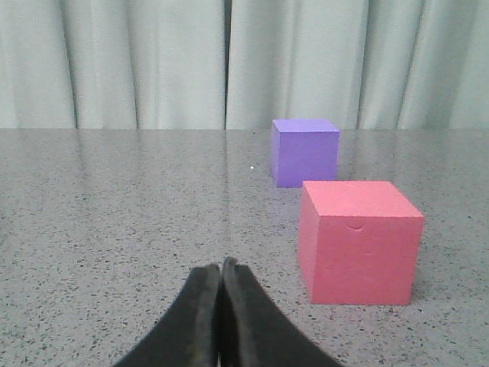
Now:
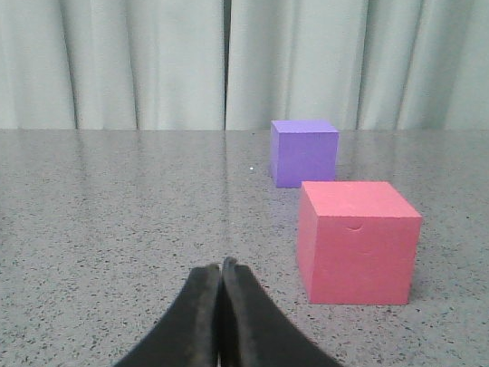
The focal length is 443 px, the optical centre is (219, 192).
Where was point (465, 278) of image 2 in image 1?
[467, 278]
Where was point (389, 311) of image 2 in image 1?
[391, 311]
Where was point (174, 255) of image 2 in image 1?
[174, 255]
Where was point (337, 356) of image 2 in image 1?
[338, 357]
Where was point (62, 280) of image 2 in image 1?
[61, 280]
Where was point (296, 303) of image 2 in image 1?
[297, 303]
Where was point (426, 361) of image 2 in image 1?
[428, 361]
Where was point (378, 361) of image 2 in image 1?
[380, 361]
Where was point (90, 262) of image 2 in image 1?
[90, 262]
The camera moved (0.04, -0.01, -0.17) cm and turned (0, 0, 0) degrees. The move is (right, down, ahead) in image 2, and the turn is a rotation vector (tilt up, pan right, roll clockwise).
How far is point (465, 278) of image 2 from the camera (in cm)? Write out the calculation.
Same point in image 1: (467, 278)
Lens distortion: small
Without the rotation = (467, 278) rotated by (0, 0, 0) degrees = (467, 278)
Parallax in x = 467 − 465 = 2 px, too small to triangulate
Estimated depth ≈ 30.5 cm
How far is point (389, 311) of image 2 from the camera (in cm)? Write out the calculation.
Same point in image 1: (391, 311)
Lens distortion: small
Without the rotation = (391, 311) rotated by (0, 0, 0) degrees = (391, 311)
Parallax in x = 391 − 389 = 2 px, too small to triangulate
Estimated depth ≈ 26.9 cm
